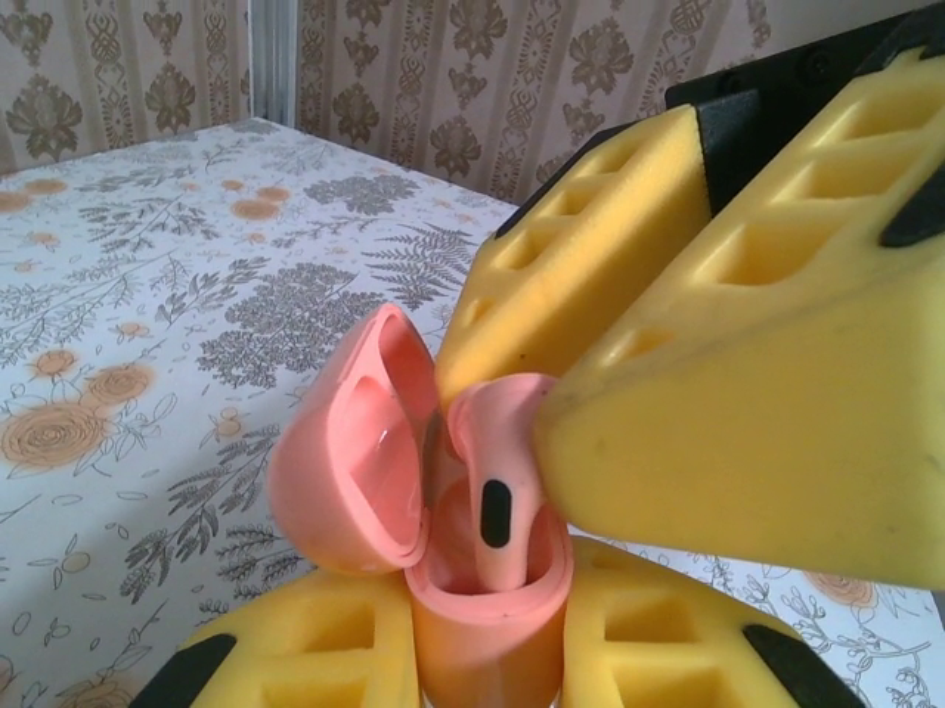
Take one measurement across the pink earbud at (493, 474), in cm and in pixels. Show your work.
Physical size ≈ 2.5 cm
Edges: (482, 588), (503, 378)
Size in pixels = √((503 - 482)² + (588 - 378)²) = 211 px
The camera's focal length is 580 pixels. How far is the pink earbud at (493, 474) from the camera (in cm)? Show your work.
Depth = focal length · physical size / size in pixels = 580 · 2.5 / 211 = 6.9 cm
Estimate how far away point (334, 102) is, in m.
0.74
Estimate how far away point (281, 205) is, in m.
0.52
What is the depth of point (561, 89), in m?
0.62
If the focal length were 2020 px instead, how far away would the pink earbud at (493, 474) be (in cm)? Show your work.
Depth = focal length · physical size / size in pixels = 2020 · 2.5 / 211 = 23.9 cm
